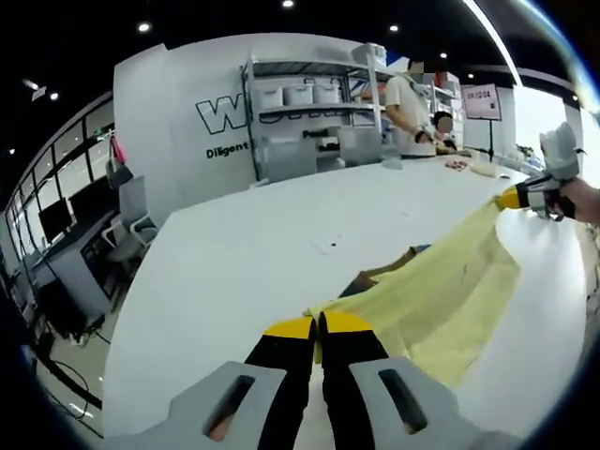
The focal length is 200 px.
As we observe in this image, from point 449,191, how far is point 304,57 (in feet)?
8.96

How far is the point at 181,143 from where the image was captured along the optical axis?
74.44 inches

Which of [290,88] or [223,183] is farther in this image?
[223,183]

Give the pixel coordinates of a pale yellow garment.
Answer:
(450, 291)

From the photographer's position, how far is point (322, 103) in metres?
1.85

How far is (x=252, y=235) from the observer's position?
473 mm

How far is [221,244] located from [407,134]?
55.63 inches

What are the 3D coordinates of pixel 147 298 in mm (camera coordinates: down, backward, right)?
(149, -286, -316)

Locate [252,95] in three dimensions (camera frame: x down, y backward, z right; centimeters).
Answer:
(-120.9, -153.3, -48.9)

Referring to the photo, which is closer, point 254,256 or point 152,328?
point 152,328

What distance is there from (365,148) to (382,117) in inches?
44.54

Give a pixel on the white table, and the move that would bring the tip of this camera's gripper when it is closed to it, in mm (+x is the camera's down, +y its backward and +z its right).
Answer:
(244,262), offset (24, -253, -118)

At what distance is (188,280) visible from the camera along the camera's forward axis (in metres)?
0.34

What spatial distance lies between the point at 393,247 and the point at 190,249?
1.539 feet

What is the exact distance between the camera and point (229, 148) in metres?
2.20

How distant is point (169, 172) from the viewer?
75.70 inches

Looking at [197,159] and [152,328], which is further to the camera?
[197,159]

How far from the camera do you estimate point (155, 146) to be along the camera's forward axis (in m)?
1.72

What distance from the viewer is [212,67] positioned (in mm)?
1687
